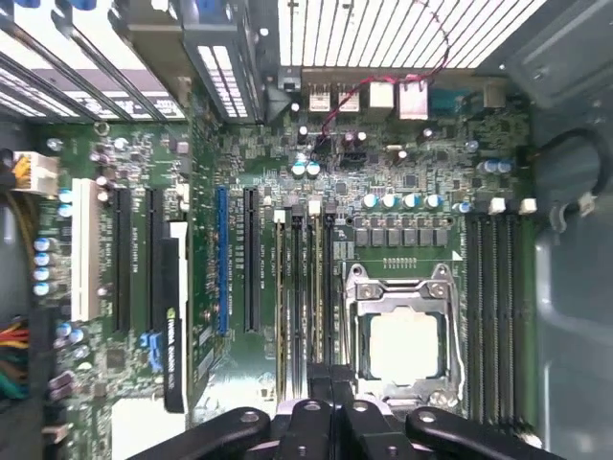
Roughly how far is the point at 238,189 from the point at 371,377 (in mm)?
146

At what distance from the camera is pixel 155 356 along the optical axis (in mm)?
229

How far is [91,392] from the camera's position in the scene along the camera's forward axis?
236mm

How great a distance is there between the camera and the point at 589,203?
20.7 centimetres

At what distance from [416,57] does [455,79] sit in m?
0.039

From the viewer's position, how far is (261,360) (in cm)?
24.2

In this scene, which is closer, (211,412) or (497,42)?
(497,42)

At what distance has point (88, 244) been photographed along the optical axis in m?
0.227

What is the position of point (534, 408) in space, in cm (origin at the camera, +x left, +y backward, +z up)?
(-15.0, -24.5, -11.4)

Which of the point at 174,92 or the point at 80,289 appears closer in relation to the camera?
the point at 174,92

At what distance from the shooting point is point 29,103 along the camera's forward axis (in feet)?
0.686

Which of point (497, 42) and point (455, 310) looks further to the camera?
point (455, 310)

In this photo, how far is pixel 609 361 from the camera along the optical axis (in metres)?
0.195

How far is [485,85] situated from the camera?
22.9 cm

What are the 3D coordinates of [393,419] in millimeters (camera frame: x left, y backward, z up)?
(-26, -114, -56)

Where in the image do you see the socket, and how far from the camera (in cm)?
(402, 339), 23.8 cm

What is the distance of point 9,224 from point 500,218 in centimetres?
30.3

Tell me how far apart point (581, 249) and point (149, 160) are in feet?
0.877
